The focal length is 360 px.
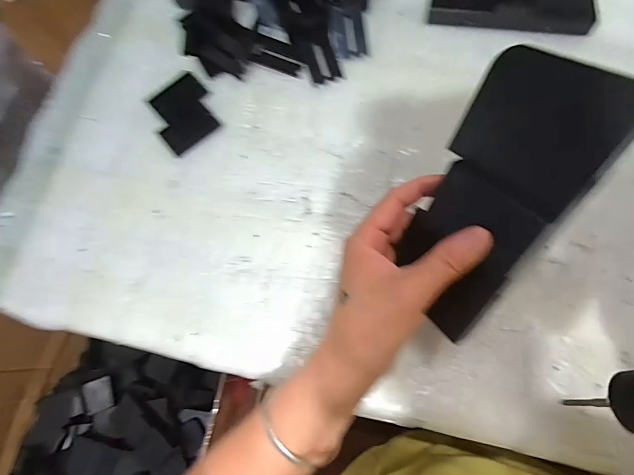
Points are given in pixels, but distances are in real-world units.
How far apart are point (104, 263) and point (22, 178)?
126 millimetres

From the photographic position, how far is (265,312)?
318 millimetres

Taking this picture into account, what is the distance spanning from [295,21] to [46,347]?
922mm

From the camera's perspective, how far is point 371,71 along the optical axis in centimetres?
37.9

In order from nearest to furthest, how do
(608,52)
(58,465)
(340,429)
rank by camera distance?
1. (340,429)
2. (608,52)
3. (58,465)

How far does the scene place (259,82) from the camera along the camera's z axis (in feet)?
1.258

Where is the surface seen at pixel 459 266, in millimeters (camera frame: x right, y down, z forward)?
(78, 16, 191)

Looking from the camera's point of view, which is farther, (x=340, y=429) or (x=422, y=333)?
(x=422, y=333)

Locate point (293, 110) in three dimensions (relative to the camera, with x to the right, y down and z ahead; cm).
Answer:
(-2.2, -12.6, 37.4)

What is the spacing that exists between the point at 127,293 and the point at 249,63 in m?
0.251

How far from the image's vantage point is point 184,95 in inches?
15.14

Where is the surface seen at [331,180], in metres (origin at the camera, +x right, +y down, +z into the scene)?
(0.015, -0.053, 0.347)

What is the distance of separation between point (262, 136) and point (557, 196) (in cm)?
27.3

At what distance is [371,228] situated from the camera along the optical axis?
0.735 feet

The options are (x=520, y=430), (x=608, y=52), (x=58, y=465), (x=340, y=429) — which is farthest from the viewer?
(x=58, y=465)

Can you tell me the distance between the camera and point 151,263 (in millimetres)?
335

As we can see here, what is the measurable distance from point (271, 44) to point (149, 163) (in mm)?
172

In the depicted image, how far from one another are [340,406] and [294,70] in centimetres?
32.1

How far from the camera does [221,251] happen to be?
336 mm

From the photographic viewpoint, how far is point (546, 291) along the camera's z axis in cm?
29.8

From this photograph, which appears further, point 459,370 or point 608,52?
point 608,52

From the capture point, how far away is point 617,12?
357mm
